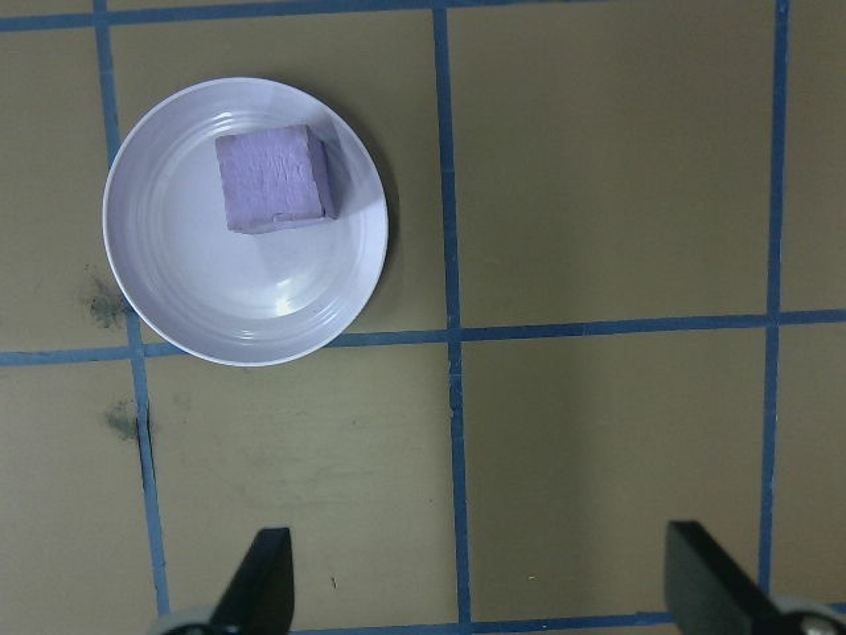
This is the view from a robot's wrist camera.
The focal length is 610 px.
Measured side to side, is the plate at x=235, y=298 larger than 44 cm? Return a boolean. false
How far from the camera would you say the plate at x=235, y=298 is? It's about 0.46 m away.
